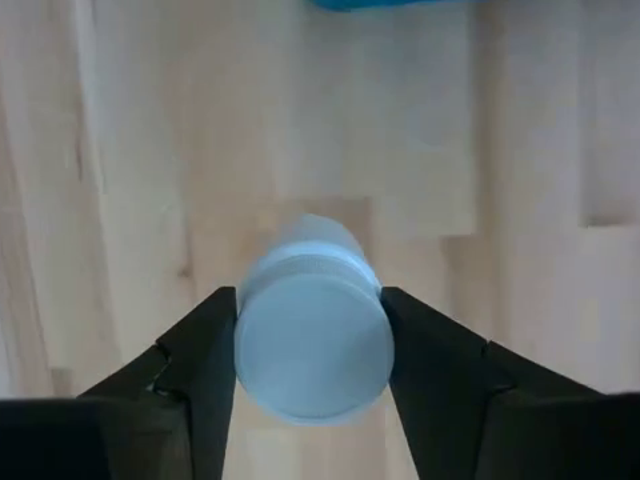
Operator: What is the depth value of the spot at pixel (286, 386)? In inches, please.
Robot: 3.8
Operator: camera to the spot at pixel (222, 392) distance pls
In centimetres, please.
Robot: 8.4
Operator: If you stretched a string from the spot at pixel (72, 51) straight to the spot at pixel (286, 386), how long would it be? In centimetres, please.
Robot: 19.5
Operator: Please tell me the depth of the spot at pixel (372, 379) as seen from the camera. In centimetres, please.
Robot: 9.6
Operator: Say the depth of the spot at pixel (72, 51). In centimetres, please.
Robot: 19.8
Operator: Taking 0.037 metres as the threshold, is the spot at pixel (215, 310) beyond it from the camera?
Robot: Yes.
